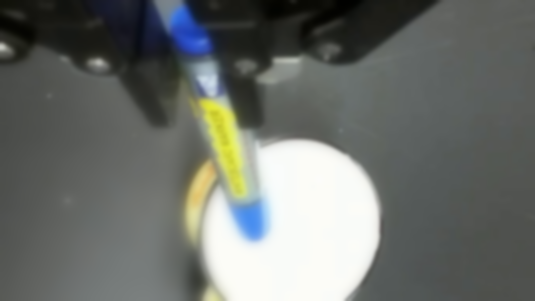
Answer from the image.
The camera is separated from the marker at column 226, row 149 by 20 cm.
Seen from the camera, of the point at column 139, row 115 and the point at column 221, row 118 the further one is the point at column 139, row 115.
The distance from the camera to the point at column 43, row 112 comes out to 33 cm.
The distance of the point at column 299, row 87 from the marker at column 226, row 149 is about 18 cm.
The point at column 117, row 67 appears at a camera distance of 13 cm.
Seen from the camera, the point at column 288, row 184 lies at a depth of 28 cm.
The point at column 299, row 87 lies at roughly 37 cm from the camera.
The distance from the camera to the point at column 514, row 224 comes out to 42 cm.
